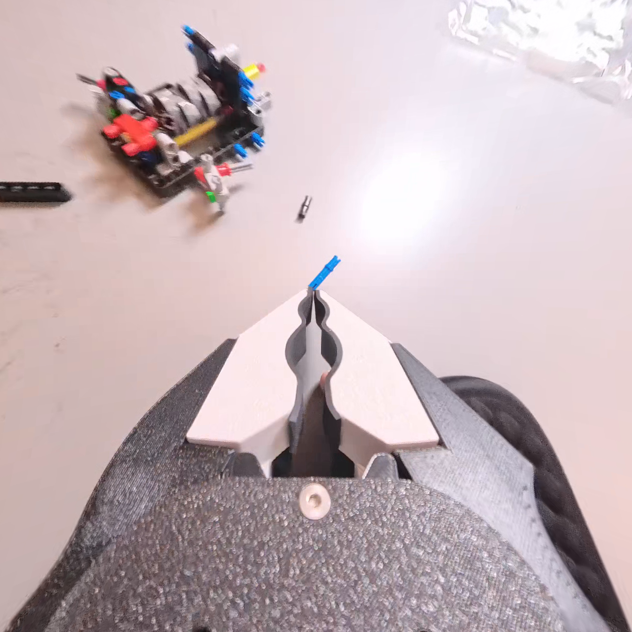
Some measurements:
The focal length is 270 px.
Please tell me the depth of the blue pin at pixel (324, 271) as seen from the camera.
Around 166 mm
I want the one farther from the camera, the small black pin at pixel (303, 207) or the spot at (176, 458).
The small black pin at pixel (303, 207)
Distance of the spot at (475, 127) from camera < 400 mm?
Yes
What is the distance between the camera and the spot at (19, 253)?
Around 147 mm
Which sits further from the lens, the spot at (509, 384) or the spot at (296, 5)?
The spot at (296, 5)
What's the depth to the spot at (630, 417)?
Around 175 mm
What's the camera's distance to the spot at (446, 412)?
Around 71 mm
